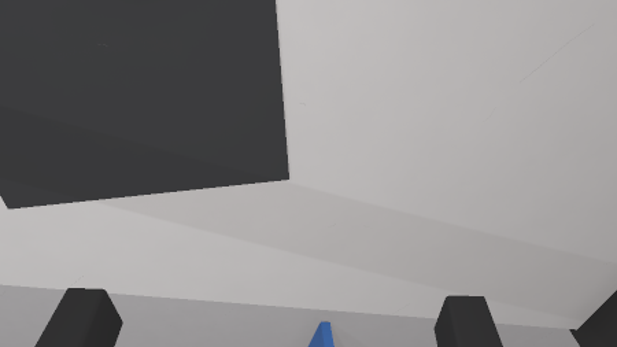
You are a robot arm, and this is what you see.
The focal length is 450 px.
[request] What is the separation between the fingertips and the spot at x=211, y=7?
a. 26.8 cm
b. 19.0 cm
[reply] a
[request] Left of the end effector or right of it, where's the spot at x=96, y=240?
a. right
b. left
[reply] b
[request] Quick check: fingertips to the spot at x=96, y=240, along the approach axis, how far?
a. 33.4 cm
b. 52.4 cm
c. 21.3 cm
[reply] c
